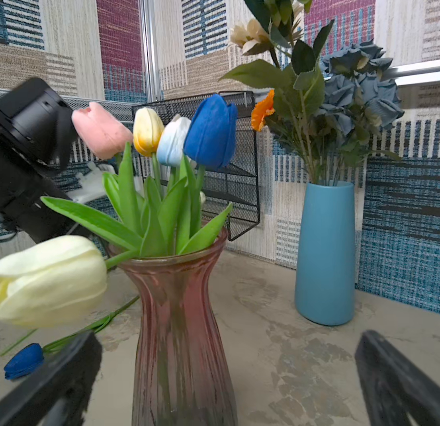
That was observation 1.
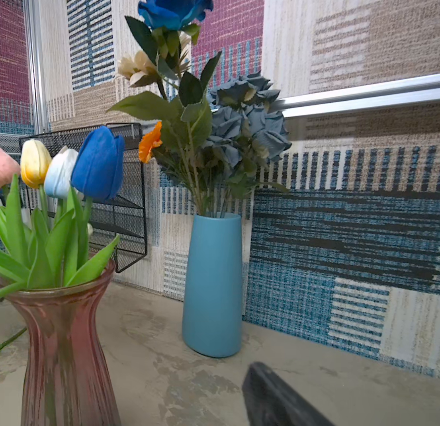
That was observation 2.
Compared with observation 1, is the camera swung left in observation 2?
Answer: No.
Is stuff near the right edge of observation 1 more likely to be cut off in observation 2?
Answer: No.
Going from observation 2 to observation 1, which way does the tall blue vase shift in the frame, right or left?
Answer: Right.
